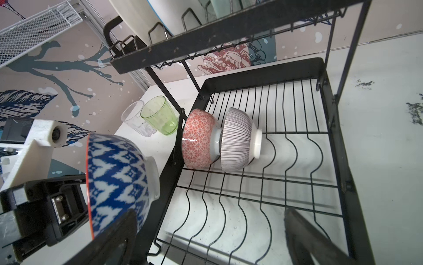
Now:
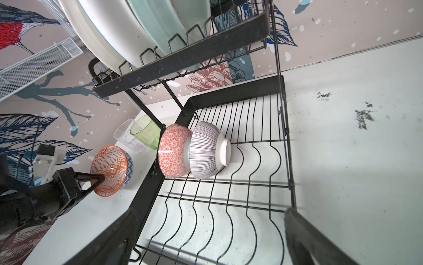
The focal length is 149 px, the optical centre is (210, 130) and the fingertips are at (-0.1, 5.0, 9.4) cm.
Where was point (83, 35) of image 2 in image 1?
out of view
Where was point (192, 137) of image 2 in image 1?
[224, 126]
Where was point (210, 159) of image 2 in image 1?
[244, 152]
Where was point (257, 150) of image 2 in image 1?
[292, 142]
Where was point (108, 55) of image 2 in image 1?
[135, 16]
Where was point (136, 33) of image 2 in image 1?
out of view
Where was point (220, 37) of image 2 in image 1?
out of view
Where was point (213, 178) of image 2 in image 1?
[241, 171]
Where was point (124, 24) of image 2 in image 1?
out of view
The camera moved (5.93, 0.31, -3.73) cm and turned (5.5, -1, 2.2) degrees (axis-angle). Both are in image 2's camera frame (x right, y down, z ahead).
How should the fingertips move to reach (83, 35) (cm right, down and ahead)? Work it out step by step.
Same point in image 1: out of view, so can't triangulate
Estimated depth: about 17.5 cm
Right of the camera: about -15.1 cm
Down from the camera: about -10.5 cm
From the fingertips = (right, down, depth) - fingertips = (-15.1, -10.5, 17.5) - (-0.1, 5.0, 9.4) = (-15.0, -15.5, 8.1) cm
If I closed now, would that point be between the fingertips? no
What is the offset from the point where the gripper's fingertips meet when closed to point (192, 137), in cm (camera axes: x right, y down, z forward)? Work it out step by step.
Same point in image 1: (224, 126)
Lens distortion: small
Without the rotation = (224, 126) rotated by (-5.5, 1, -2.2) degrees = (227, 140)
Shift in x = 227 - 192 = 35 px
Pixels from centre = 227 - 210 = 17 px
Depth = (focal length * move right - pixels from centre * move ahead) / shift = (149 * 5.93 - 17 * (-3.73)) / 35 = (883.57 - (-63.41)) / 35 = 946.98 / 35 = 27.1 cm
Right of the camera = (x - centre x) * depth / focal length = (192 - 210) * 27.1 / 149 = -3.3 cm
Down from the camera = (y - centre y) * depth / focal length = (137 - 130) * 27.1 / 149 = 1.3 cm
From the fingertips = (right, down, depth) - fingertips = (-3.3, 1.3, 27.1) - (-0.1, 5.0, 9.4) = (-3.2, -3.7, 17.7) cm
If I closed now, would that point be between the fingertips? no
